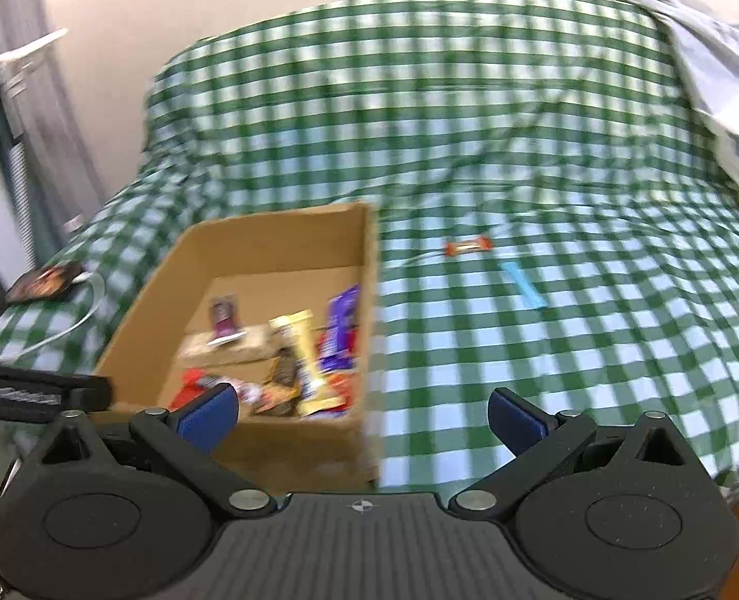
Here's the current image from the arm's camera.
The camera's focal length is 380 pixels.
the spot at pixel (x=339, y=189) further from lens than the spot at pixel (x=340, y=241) yes
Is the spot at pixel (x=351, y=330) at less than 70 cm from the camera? yes
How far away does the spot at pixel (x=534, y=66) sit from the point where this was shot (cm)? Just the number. 59.4
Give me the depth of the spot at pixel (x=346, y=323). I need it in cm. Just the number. 42.0
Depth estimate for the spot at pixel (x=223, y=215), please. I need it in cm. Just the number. 71.2
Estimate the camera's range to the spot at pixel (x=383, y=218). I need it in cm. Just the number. 67.6
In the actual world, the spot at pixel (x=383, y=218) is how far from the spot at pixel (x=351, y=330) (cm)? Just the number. 31.6
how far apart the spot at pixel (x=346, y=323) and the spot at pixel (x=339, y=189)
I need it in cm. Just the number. 37.7
